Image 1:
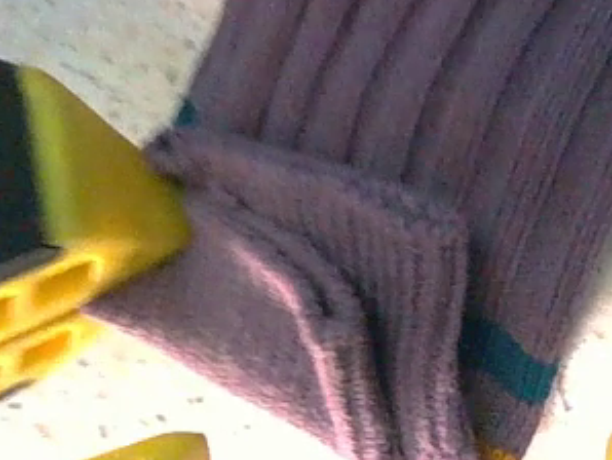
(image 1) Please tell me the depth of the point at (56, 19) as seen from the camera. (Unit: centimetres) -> 18.5 cm
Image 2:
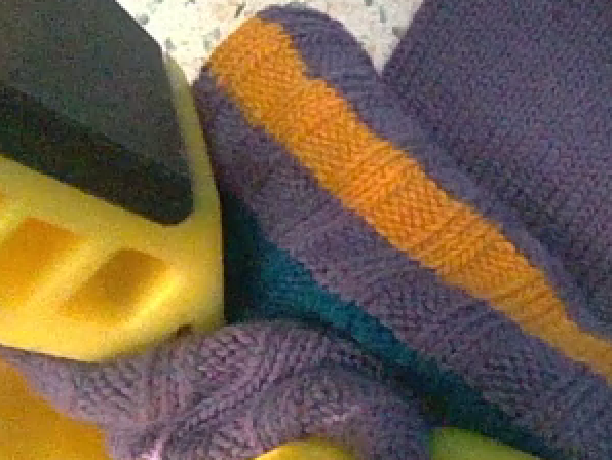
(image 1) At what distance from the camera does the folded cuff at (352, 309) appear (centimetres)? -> 13.1 cm
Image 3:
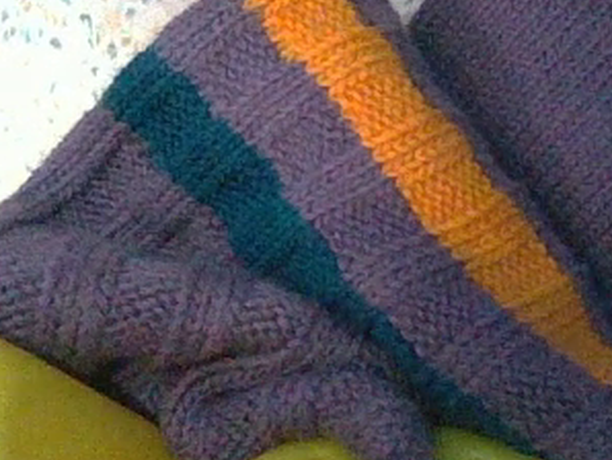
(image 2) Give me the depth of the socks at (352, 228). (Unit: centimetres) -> 9.5 cm
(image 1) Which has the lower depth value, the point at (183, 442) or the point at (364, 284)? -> The point at (183, 442)
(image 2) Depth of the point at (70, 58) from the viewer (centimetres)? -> 7.9 cm
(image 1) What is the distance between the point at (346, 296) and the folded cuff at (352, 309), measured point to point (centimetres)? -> 0.2 cm
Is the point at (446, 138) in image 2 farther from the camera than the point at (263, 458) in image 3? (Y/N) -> Y
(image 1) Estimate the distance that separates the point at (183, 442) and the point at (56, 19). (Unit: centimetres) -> 12.5 cm
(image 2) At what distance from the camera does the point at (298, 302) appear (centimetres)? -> 9.4 cm
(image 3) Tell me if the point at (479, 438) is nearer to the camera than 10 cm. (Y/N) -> Y
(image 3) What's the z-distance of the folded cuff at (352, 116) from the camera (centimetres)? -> 9.1 cm
